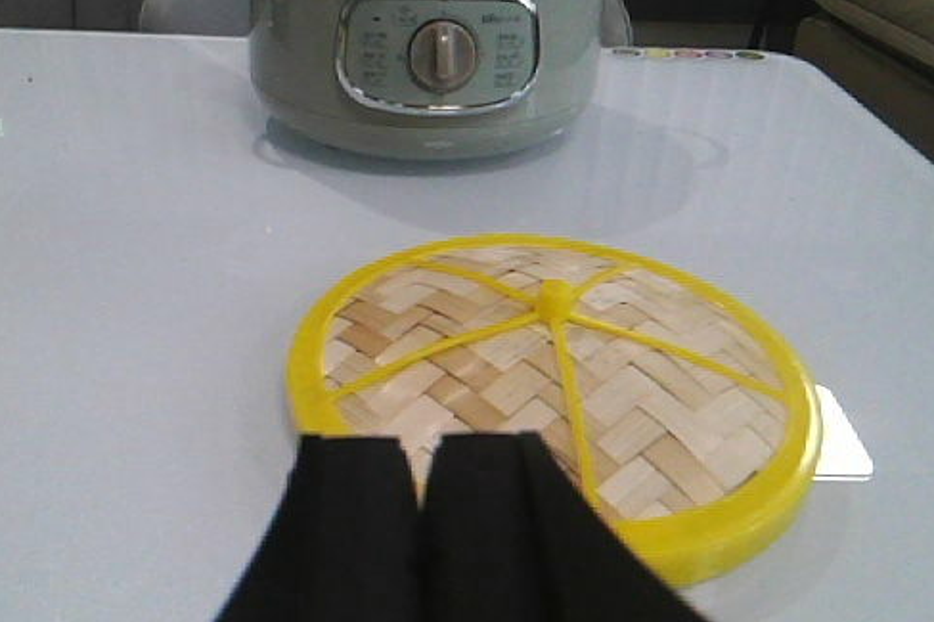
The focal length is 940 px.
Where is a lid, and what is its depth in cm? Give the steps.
Position in the image: (674, 406)
Opposite edges: (330, 292), (810, 478)
Apparent size = sqrt((810 - 330)^2 + (478 - 292)^2) = 515 px
Physical size: about 21.5 cm
Depth = focal length * physical size / apparent size = 940 * 21.5 / 515 = 39.2 cm
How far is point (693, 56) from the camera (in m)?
0.860
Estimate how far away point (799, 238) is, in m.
0.551
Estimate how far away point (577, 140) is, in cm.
67.2
